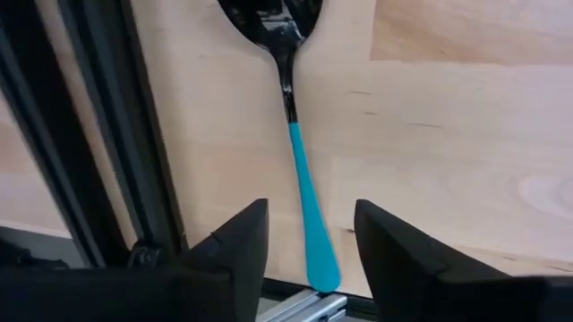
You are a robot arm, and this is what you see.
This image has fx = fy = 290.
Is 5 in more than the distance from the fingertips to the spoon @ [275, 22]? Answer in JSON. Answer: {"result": true}
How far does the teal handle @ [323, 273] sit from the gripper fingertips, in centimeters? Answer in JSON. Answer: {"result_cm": 8.8}
